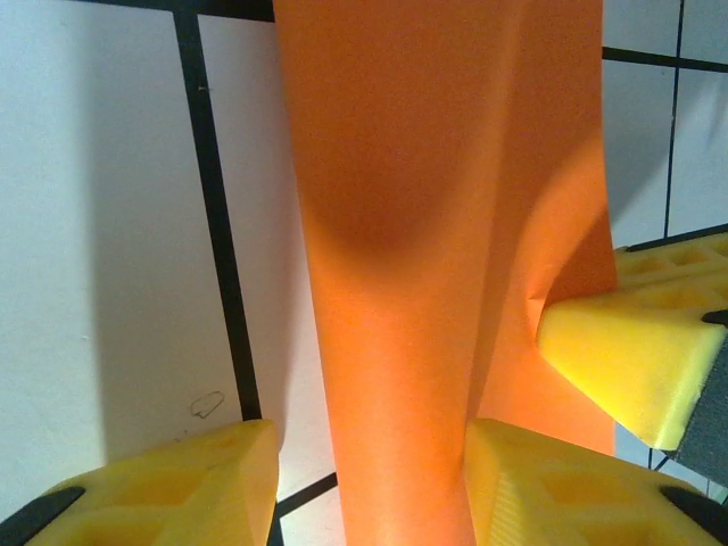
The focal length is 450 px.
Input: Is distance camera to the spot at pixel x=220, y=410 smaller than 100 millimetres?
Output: Yes.
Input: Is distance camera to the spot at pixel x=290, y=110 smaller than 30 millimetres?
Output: No.
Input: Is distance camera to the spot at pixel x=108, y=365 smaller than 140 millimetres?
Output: Yes.
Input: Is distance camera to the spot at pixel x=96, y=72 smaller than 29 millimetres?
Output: No.
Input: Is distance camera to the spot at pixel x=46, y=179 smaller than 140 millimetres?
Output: Yes.
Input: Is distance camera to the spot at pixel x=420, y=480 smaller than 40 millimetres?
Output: No.
